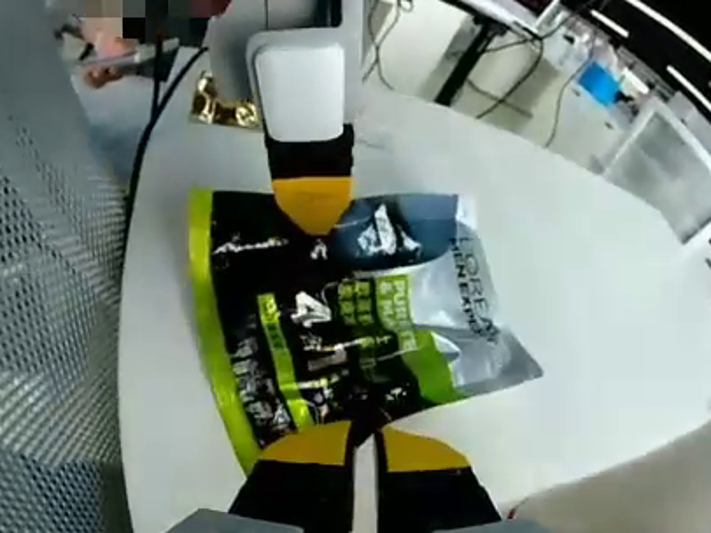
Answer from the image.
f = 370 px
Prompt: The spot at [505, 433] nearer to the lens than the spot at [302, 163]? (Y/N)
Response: N

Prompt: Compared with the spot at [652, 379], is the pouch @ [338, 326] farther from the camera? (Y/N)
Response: N

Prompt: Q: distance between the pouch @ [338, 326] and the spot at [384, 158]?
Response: About 0.153 metres

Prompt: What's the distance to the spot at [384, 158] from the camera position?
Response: About 0.257 metres

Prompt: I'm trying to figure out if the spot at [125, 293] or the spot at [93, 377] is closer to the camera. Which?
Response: The spot at [93, 377]

